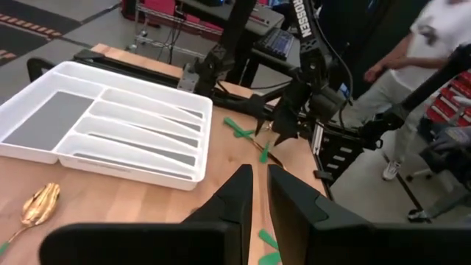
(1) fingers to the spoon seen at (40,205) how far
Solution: approximately 40.2 centimetres
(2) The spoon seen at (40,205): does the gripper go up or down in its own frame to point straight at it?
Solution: down
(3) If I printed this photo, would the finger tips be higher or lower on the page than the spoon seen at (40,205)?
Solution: higher
